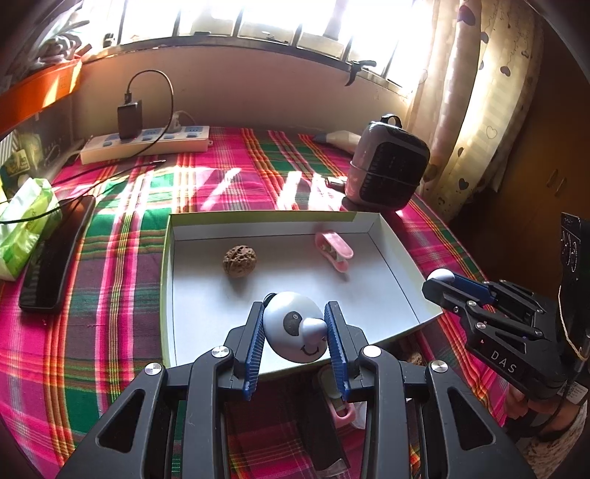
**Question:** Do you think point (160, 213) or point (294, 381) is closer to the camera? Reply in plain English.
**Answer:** I'd say point (294, 381).

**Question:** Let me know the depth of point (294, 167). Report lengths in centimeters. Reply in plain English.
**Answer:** 37.4cm, roughly.

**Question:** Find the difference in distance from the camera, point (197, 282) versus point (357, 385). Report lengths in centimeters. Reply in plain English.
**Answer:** 11.8cm farther.

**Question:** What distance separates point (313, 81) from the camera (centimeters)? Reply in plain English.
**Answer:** 44.3cm or so.

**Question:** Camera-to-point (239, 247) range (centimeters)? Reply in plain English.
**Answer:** I'd estimate 19.2cm.

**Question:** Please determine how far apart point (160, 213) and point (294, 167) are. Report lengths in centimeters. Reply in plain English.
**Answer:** They're about 23.6cm apart.

